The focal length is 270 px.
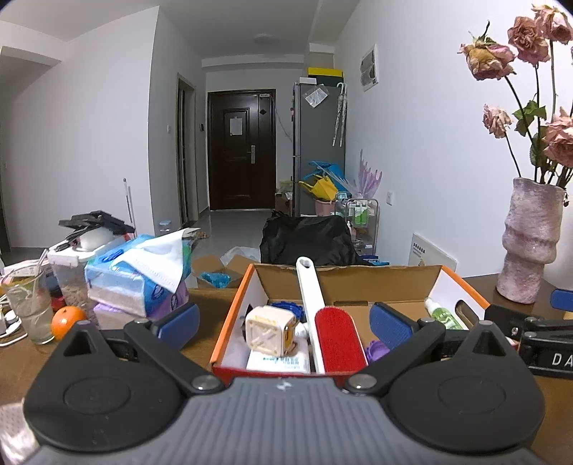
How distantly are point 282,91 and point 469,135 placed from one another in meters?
3.899

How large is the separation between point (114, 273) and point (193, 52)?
4.239 m

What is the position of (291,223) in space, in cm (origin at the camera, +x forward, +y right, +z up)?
(146.3, 3.2, 8.2)

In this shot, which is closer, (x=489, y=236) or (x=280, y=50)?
(x=489, y=236)

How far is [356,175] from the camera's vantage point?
2416 mm

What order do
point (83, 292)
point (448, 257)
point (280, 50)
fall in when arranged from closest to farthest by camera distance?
point (83, 292) < point (448, 257) < point (280, 50)

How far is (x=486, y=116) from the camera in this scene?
358 millimetres

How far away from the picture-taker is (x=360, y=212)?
176.9cm

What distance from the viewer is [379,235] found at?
188.8 centimetres

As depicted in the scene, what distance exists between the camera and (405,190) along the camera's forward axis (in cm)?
146.3

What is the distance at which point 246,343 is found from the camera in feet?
0.859

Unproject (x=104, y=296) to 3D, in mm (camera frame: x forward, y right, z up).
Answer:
(275, -227, -73)

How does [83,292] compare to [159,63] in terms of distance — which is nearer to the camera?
[83,292]

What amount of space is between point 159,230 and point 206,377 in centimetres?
283.6

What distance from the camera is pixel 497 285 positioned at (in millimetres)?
432

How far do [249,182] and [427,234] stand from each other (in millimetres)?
3665

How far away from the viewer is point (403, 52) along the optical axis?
1.227 metres

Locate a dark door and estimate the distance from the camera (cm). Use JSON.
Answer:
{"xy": [242, 150], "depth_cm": 433.7}
